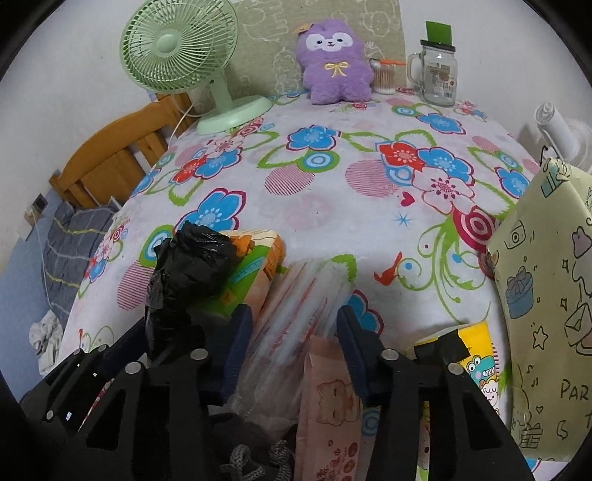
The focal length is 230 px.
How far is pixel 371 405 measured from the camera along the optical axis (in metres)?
0.06

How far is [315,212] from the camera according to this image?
0.20 m

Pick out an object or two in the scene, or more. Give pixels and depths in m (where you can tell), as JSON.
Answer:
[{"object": "purple plush", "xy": [332, 63], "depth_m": 0.306}, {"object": "pink pack", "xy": [329, 418], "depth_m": 0.085}, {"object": "green fan", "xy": [178, 47]}, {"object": "yellow paper gift bag", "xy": [547, 295]}, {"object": "yellow cartoon pack", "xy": [470, 366], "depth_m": 0.081}, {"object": "glass jar mug", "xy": [438, 77]}]

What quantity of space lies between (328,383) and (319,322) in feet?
0.13

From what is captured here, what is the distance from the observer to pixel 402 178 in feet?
0.67

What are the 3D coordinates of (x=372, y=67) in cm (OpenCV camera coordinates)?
(16.3, -38.9, 33.9)

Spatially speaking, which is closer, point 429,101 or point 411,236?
point 411,236

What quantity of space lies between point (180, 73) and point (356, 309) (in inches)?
16.42

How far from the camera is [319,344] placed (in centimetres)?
11.0

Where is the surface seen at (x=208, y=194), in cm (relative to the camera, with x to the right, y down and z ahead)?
(-10.2, -7.1, 25.3)

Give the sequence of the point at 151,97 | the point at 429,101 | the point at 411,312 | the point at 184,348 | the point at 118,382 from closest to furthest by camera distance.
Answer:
the point at 118,382, the point at 184,348, the point at 411,312, the point at 429,101, the point at 151,97

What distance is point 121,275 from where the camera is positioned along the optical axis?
0.686 ft

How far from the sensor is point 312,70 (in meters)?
0.33

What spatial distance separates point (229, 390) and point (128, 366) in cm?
4.1

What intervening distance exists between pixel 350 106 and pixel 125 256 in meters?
0.43

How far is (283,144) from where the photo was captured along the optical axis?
0.29m

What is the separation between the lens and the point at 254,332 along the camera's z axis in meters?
0.12

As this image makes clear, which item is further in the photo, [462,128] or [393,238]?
[462,128]
